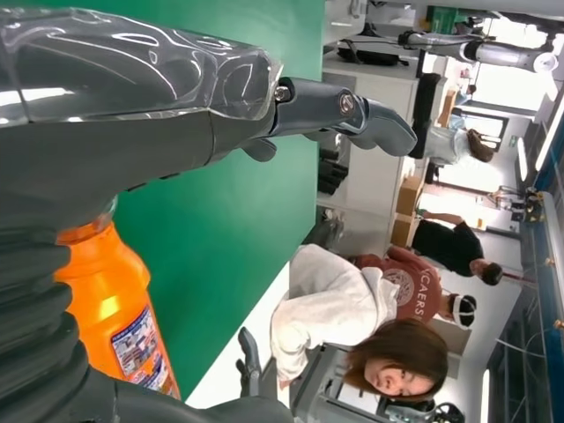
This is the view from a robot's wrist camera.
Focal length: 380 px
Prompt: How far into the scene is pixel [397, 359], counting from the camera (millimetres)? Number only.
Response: 947

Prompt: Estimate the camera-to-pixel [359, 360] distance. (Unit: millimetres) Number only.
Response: 999

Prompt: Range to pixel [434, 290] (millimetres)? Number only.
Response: 2152

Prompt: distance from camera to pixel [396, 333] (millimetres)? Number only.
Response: 986

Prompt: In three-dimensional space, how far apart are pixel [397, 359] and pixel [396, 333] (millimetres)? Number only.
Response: 68

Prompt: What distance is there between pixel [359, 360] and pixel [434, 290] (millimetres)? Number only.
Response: 1344

